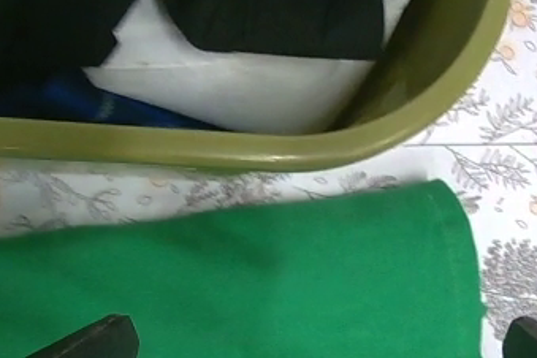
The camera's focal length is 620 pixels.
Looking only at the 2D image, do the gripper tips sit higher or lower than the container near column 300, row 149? lower
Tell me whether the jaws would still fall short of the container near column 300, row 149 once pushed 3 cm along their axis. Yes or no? yes
